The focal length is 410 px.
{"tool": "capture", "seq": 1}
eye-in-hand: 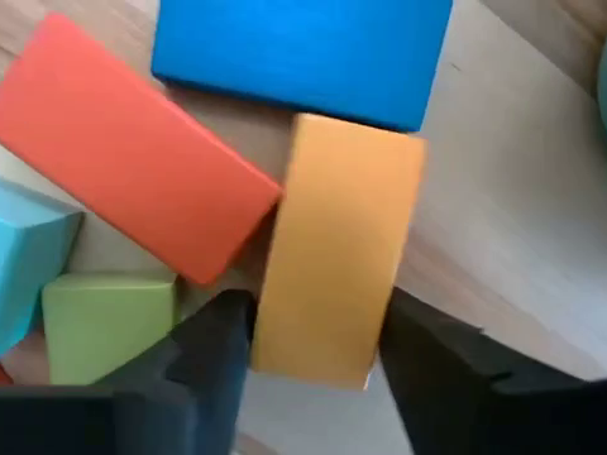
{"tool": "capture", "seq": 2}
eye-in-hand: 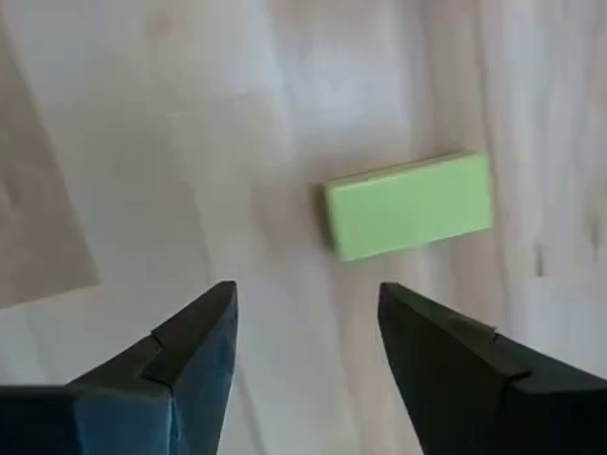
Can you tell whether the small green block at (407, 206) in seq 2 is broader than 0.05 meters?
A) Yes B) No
B
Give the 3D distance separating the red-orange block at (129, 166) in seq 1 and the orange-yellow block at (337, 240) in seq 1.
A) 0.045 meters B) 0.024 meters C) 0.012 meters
A
